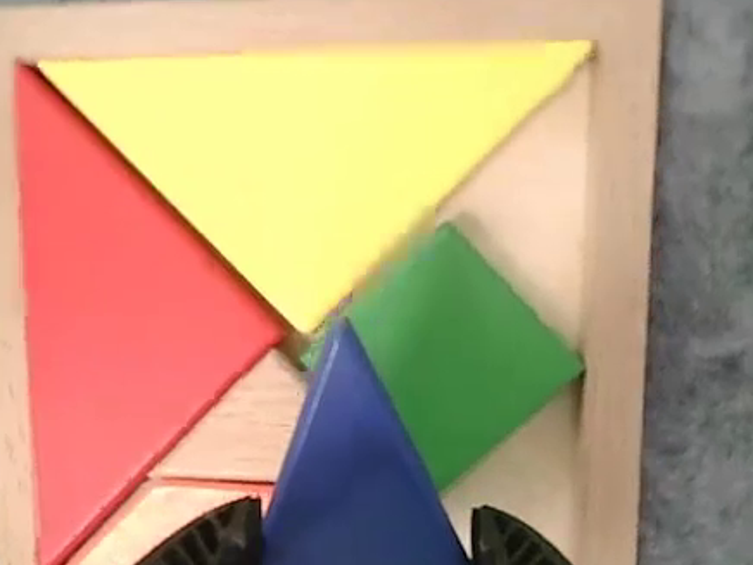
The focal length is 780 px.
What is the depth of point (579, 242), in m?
0.14
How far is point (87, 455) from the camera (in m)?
0.15
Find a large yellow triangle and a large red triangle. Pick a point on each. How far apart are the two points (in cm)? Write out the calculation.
Large yellow triangle: pixel (310, 142), depth ~ 13.5 cm
Large red triangle: pixel (120, 332), depth ~ 14.4 cm
Gap in the image plane ~ 4.8 cm
Depth gap = 14.4 - 13.5 = 0.9 cm
Straight-line distance = sqrt(gap in the image plane**2 + depth gap**2) = sqrt(4.8**2 + 0.9**2) = 4.9 cm
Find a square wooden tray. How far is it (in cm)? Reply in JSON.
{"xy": [626, 332], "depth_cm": 13.3}
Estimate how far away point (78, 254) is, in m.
0.14
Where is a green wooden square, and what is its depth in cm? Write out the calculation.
Position in the image: (463, 356)
Edge pixels: (384, 279), (516, 430)
Apparent size = sqrt((516 - 384)**2 + (430 - 279)**2) = 201 px
Real size ~ 3.5 cm
Distance = focal length * real size / apparent size = 780 * 3.5 / 201 = 13.6 cm
